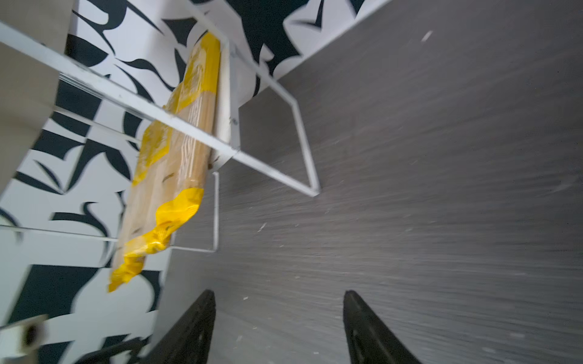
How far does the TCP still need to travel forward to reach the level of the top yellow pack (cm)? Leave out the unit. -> 13.2
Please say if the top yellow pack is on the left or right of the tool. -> left
